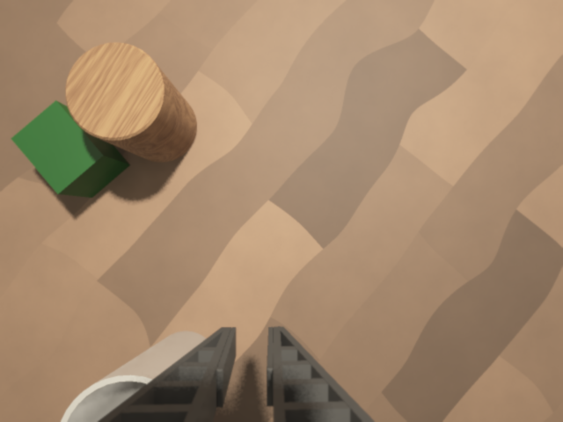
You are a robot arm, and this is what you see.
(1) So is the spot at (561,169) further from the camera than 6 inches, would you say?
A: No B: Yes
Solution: B
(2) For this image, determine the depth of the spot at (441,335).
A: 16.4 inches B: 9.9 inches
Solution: B
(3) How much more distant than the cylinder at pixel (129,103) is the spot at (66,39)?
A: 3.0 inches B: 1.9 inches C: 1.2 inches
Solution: A
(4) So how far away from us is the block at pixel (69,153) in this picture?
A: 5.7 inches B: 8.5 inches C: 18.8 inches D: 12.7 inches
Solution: B
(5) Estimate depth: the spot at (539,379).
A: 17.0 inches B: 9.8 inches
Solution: B
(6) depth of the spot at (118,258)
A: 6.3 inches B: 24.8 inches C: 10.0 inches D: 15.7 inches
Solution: C
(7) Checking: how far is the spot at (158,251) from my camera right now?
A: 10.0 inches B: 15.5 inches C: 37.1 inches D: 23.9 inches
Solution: A
